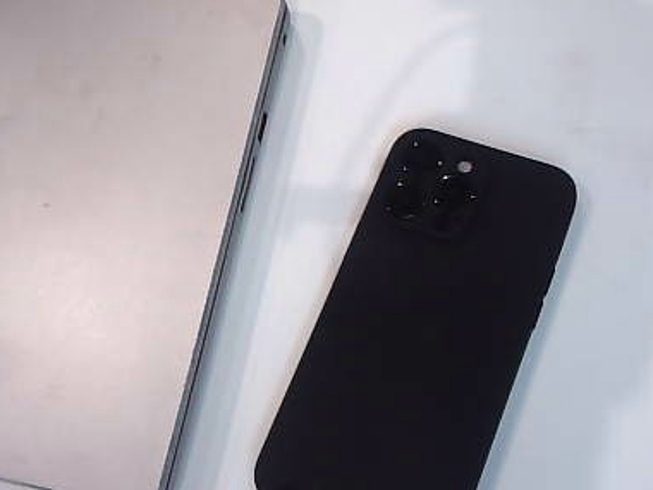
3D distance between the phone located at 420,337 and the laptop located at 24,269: 16.9 centimeters
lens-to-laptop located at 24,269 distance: 34.0 centimeters
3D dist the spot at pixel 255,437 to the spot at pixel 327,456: 3.3 centimeters
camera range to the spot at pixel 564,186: 30.4 centimeters
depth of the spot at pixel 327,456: 29.7 centimeters
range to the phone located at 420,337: 30.0 centimeters
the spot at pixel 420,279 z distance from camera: 30.6 centimeters
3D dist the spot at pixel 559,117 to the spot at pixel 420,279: 9.2 centimeters
